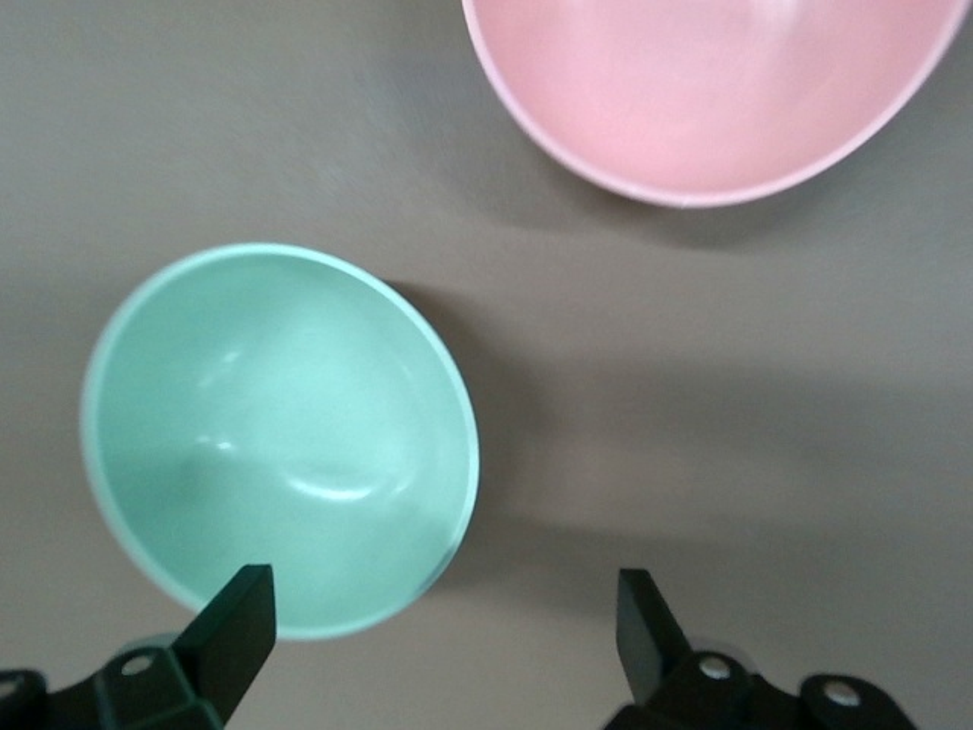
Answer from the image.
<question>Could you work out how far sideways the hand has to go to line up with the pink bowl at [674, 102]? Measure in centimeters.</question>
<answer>Estimate: 7.5 cm right.</answer>
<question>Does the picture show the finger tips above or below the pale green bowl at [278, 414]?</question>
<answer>In the picture, the finger tips are below the pale green bowl at [278, 414].</answer>
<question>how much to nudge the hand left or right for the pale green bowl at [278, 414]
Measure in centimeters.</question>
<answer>I'd say 7.4 cm left.</answer>
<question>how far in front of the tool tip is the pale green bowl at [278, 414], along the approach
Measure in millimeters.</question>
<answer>That'd be 80 mm.</answer>
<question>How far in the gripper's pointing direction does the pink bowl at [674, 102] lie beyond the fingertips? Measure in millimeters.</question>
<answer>Estimated 56 mm.</answer>
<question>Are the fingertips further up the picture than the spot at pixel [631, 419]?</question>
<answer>No.</answer>
